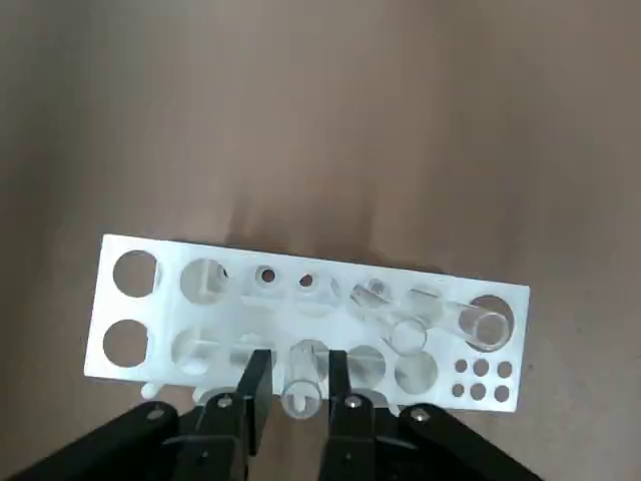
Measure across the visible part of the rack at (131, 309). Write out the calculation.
Real size ≈ 22.2 cm
Opposite edges: (92, 312), (521, 365)
Apparent size = √((521 - 92)² + (365 - 312)²) = 432 px
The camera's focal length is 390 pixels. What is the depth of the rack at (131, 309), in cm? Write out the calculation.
Distance = focal length · real size / apparent size = 390 · 22.2 / 432 = 20.0 cm
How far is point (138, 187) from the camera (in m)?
0.277
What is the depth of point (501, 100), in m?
0.305
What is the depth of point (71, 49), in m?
0.274
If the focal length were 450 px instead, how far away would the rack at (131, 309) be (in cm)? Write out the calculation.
Distance = focal length · real size / apparent size = 450 · 22.2 / 432 = 23.1 cm
